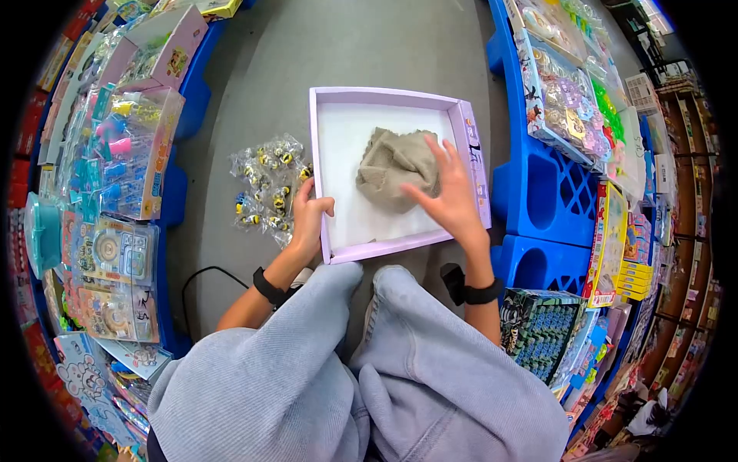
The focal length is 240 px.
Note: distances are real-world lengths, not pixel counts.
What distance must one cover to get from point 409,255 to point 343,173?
235mm

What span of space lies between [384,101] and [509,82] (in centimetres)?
28.3

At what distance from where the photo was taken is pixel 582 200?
389mm

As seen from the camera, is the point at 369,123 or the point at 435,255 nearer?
the point at 369,123

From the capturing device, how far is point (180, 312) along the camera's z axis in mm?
409

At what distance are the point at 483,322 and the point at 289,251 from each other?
29.3 cm

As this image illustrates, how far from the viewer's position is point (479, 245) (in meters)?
0.28

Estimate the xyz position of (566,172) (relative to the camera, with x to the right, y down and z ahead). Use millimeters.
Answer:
(443, -120, 378)

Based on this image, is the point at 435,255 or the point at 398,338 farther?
the point at 435,255

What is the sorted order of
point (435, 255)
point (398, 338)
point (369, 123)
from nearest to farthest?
point (398, 338) → point (369, 123) → point (435, 255)

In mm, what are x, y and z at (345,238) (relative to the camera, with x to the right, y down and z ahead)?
(-38, 21, 402)

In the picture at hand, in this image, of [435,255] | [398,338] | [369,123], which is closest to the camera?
[398,338]

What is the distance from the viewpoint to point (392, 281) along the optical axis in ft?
1.08

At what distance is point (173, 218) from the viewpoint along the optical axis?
0.35 metres

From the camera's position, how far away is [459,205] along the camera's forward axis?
0.29 meters

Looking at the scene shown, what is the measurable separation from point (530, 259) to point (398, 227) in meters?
0.33

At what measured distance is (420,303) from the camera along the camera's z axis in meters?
0.24

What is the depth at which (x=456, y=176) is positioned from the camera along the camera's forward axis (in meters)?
0.30

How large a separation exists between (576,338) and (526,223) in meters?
0.38

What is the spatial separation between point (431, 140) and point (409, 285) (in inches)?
7.88

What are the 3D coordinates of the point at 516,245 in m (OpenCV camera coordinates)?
(0.269, 0.034, 0.366)

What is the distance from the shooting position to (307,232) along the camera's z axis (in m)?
0.32
